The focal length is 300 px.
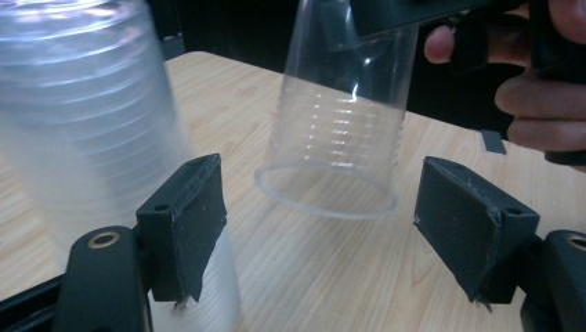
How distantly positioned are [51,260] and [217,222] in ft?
0.688

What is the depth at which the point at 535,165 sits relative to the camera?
32.3 centimetres

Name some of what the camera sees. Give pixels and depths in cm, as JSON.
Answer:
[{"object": "single cup", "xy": [337, 118], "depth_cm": 11.6}]

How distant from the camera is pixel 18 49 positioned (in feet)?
0.228

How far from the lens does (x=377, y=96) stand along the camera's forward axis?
114 mm

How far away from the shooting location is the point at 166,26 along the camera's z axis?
2.279 meters

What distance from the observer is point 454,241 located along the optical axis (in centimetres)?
8.1

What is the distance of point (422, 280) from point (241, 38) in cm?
136.5

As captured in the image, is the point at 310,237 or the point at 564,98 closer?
the point at 564,98

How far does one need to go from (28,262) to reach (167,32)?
2488 millimetres

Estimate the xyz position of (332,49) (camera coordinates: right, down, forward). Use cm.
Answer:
(1.4, -4.3, 11.1)

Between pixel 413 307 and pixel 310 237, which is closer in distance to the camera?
pixel 413 307

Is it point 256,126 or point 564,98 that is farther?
point 256,126

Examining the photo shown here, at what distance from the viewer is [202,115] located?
1.257 ft

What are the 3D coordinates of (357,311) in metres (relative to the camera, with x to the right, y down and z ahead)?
(0.043, 0.097, 0.199)

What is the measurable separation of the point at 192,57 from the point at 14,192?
0.343m

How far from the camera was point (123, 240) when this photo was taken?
2.52 inches

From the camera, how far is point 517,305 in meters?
0.206
